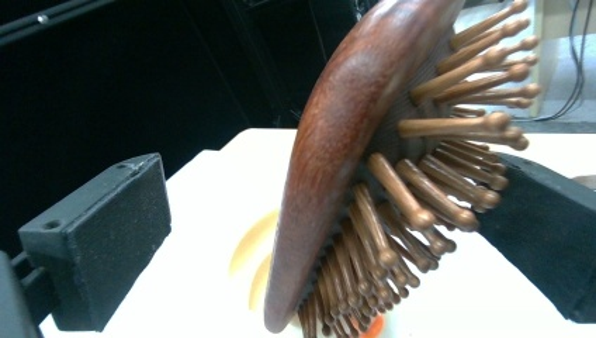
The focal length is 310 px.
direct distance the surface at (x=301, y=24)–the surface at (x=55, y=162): 1.01 m.
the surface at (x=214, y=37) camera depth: 1.23 m.
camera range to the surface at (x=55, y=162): 0.97 m.
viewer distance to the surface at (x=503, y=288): 0.21 m.
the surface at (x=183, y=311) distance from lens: 0.30 m.
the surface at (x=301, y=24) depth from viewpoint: 1.24 m.
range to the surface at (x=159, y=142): 1.18 m.
